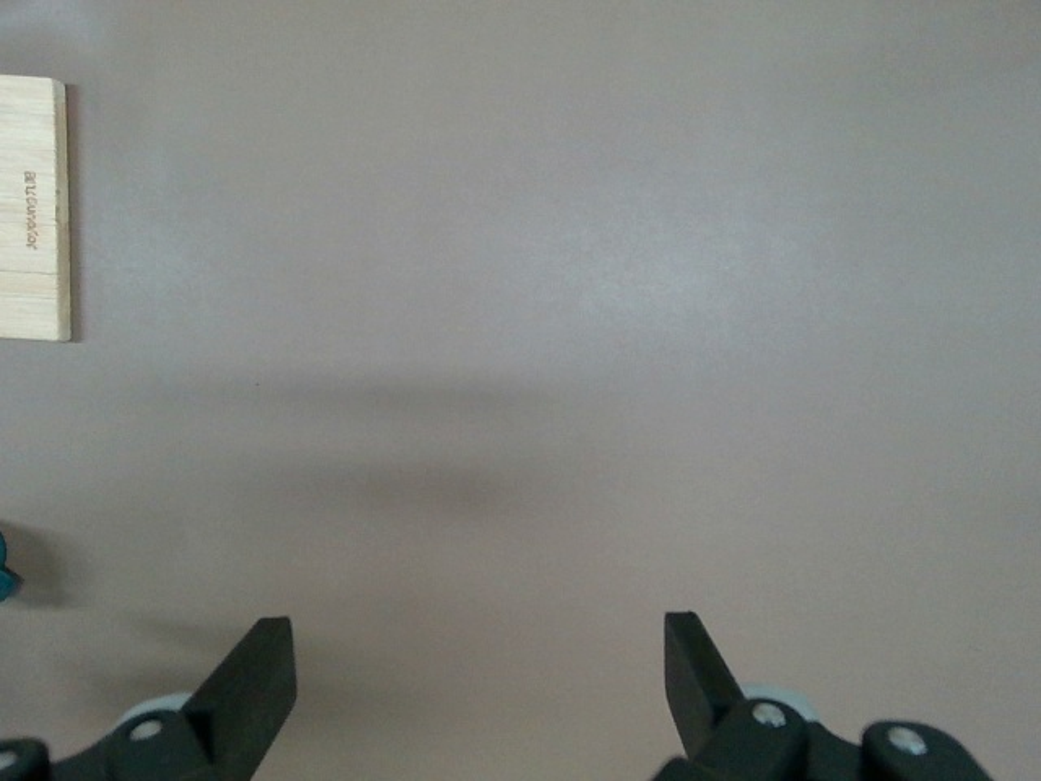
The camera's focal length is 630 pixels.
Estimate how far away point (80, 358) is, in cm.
60.8
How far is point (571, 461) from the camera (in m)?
0.599
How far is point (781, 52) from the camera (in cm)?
54.9
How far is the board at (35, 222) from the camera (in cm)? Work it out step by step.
True size ≈ 23.6 cm
Endpoints: (35, 78), (35, 339)
Apparent size = 339 - 78 = 261 px
Distance = focal length * true size / apparent size = 630 * 23.6 / 261 = 57.0 cm
